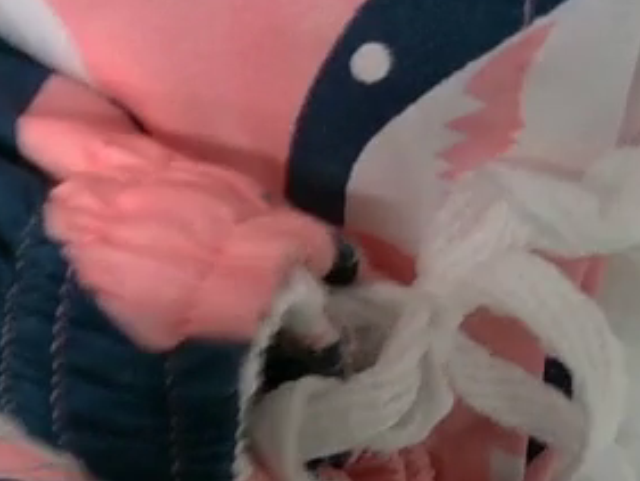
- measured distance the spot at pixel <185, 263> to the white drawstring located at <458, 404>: 4.1 cm
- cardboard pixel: Not visible
